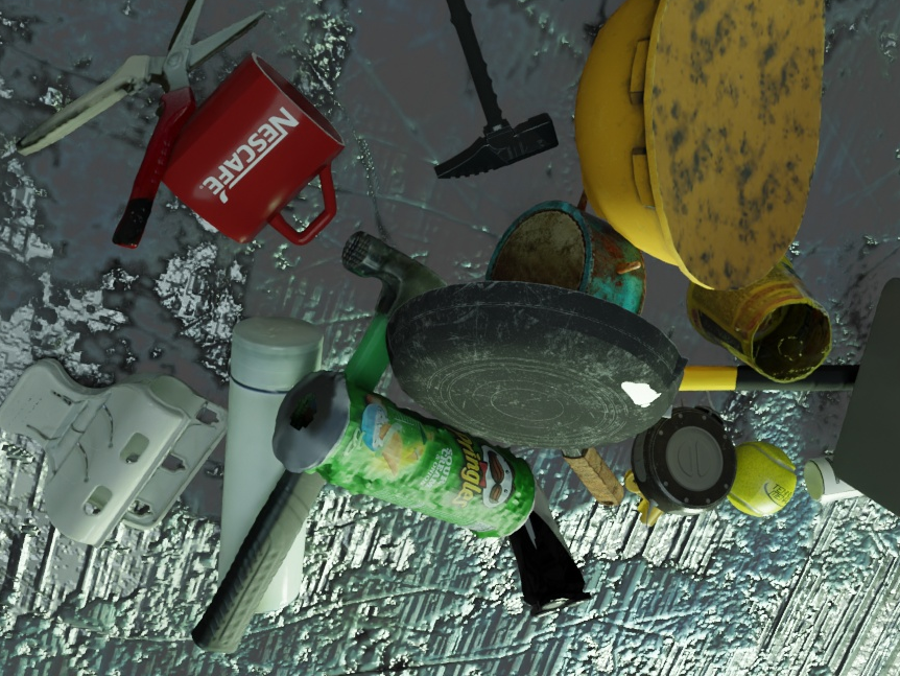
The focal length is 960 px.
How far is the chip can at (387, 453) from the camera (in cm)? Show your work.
Edge pixels: (279, 410), (536, 500)
True span parallel to the image plane ≈ 20.0 cm
Apparent span = √((536 − 279)² + (500 − 410)²) = 272 px
Depth = focal length × true span ÷ apparent span = 960 × 20.0 ÷ 272 = 70.6 cm
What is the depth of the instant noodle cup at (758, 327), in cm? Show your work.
Edge pixels: (689, 320), (830, 320)
True span parallel to the image plane ≈ 11.4 cm
Apparent span = 830 − 689 = 141 px
Depth = focal length × true span ÷ apparent span = 960 × 11.4 ÷ 141 = 77.6 cm
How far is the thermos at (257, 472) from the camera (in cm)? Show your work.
Edge pixels: (283, 318), (257, 612)
True span parallel to the image plane ≈ 22.8 cm
Apparent span = √((283 − 257)² + (612 − 318)²) = 295 px
Depth = focal length × true span ÷ apparent span = 960 × 22.8 ÷ 295 = 74.2 cm
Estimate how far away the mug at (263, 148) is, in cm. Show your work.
Edge pixels: (198, 105), (324, 228)
True span parallel to the image plane ≈ 12.1 cm
Apparent span = √((324 − 198)² + (228 − 105)²) = 176 px
Depth = focal length × true span ÷ apparent span = 960 × 12.1 ÷ 176 = 66.0 cm
